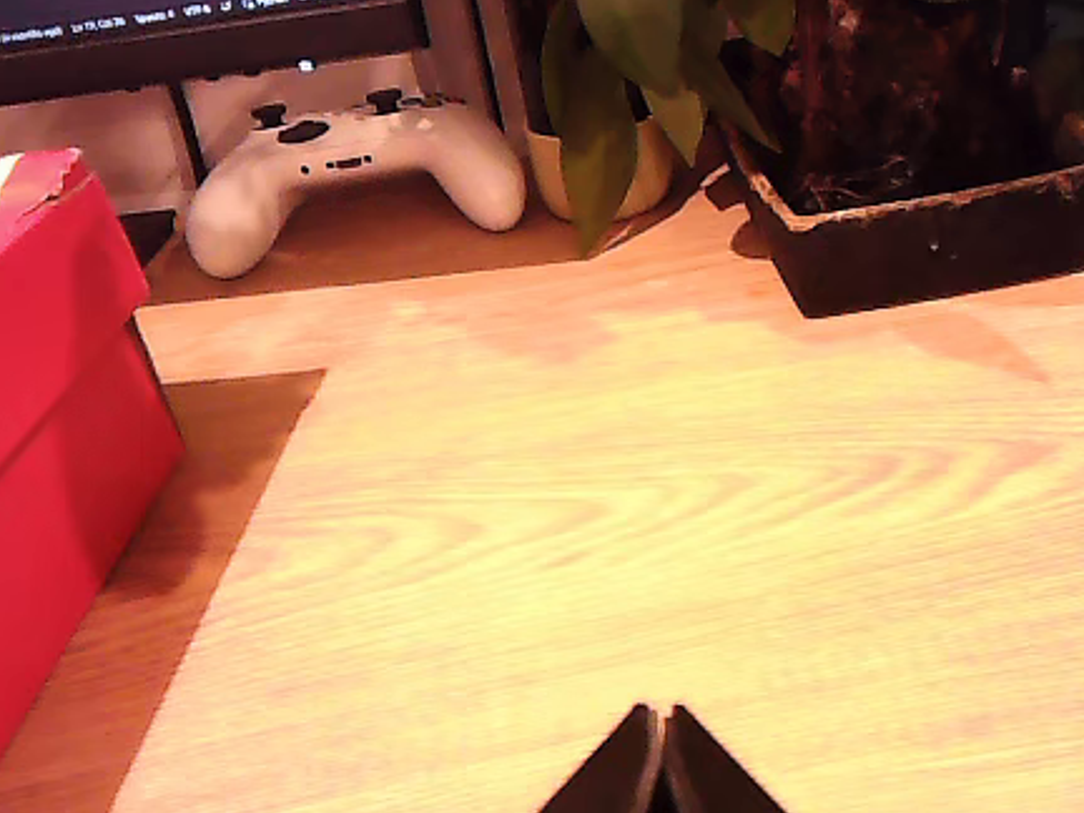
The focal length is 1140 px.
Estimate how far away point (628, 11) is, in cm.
39.4
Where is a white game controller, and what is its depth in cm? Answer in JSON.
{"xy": [435, 134], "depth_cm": 54.0}
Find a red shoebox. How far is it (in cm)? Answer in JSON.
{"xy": [1, 430], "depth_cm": 30.7}
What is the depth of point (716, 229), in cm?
51.8
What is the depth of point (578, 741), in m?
0.287
